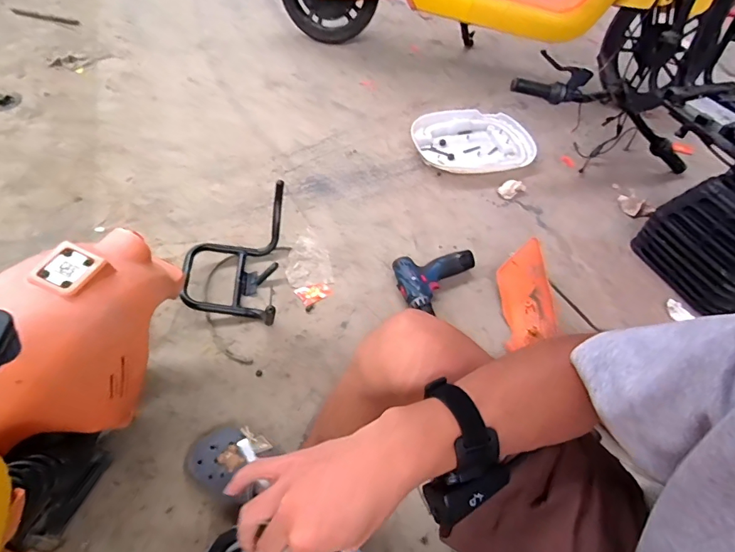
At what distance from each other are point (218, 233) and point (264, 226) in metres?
0.10

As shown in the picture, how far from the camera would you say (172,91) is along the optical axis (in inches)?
52.17

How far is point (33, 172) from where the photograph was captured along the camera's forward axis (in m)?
1.08

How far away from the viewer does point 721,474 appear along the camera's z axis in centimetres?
23.0

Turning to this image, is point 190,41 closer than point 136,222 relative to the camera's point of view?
No

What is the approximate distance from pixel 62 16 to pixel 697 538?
2.17m

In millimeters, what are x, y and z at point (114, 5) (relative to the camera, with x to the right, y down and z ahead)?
(-977, -1042, 1653)

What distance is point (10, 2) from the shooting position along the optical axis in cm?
158.3

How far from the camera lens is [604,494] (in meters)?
0.37

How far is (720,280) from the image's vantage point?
2.910 feet

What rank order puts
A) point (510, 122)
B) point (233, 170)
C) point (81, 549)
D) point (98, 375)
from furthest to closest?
point (510, 122), point (233, 170), point (81, 549), point (98, 375)

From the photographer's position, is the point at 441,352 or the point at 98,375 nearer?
the point at 441,352

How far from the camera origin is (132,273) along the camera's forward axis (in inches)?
21.55

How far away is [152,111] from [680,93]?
1367 millimetres

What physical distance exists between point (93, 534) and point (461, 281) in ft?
2.63

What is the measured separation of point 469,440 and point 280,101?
1264mm

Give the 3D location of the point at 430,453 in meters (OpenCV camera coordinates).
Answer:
(0.046, 0.128, 0.309)

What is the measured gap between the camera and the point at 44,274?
0.47 meters

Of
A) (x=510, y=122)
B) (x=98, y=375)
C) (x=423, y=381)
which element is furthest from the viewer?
(x=510, y=122)

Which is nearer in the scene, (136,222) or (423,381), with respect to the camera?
(423,381)

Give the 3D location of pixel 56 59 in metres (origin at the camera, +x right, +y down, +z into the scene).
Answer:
(-1.004, -0.698, 1.380)

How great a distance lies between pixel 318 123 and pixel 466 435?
3.749 ft

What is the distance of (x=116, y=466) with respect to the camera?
69.3 centimetres
